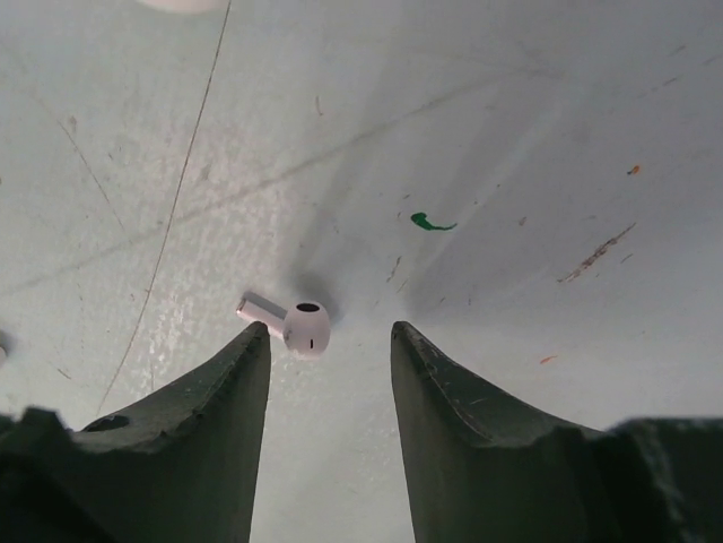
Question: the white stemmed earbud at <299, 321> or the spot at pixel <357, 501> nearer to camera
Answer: The white stemmed earbud at <299, 321> is closer to the camera.

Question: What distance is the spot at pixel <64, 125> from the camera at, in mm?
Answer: The depth is 130 millimeters.

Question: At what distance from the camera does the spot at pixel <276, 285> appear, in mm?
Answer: Approximately 155 millimeters.

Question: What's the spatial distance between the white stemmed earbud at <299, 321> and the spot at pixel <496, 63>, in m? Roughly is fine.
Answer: Around 0.09 meters.

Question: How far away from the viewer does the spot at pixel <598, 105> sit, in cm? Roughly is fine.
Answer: Roughly 12 centimeters.

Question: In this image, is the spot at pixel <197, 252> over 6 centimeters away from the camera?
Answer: yes

